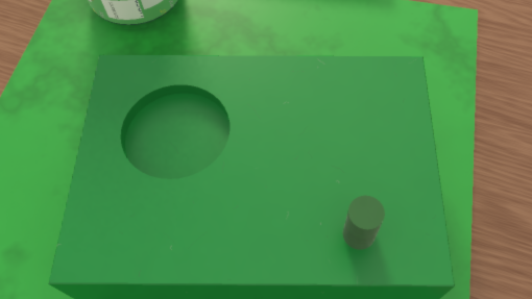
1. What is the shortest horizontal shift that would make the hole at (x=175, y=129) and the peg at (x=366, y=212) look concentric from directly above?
10.0 cm
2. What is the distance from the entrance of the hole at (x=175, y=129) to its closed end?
0.8 cm
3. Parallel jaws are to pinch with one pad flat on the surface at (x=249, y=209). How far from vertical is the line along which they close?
0 deg
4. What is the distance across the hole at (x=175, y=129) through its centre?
5.3 cm
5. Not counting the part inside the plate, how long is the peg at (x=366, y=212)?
2.6 cm
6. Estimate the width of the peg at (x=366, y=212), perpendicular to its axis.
1.4 cm
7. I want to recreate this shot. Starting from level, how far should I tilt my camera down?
62 deg
